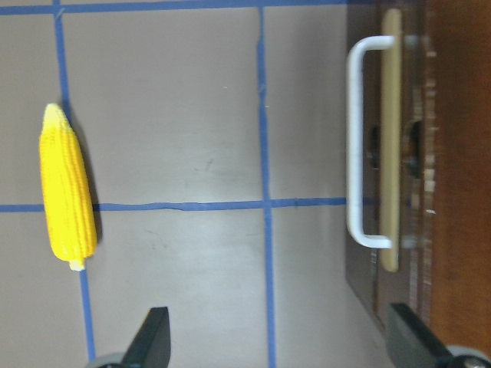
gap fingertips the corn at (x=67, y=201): 335mm
